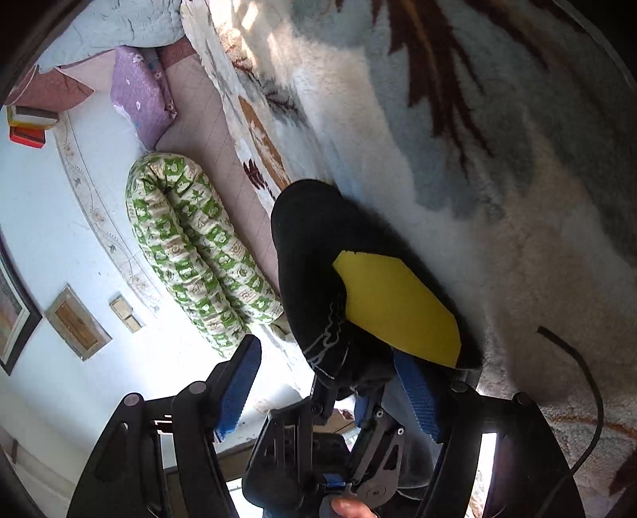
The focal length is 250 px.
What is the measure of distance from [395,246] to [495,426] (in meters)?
0.084

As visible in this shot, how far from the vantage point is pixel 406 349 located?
0.080 m

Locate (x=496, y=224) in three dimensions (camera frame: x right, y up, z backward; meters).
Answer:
(0.041, 0.012, -0.047)

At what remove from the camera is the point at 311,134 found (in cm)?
12.0

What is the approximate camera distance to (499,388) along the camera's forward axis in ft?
0.239

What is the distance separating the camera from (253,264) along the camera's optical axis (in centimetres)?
52.0

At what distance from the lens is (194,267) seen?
416 mm

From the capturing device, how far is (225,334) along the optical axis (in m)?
0.497

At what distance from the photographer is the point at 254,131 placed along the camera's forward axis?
0.245 meters

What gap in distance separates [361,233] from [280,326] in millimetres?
603

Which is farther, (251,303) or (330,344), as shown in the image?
(251,303)

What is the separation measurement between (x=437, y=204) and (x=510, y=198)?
0.087 feet

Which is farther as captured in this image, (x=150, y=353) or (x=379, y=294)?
(x=150, y=353)

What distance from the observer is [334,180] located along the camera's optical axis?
0.422 feet

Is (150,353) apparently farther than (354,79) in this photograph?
Yes

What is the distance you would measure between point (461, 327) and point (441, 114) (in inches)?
2.98

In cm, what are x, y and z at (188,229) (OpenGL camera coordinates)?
(-27.0, 8.7, -42.5)
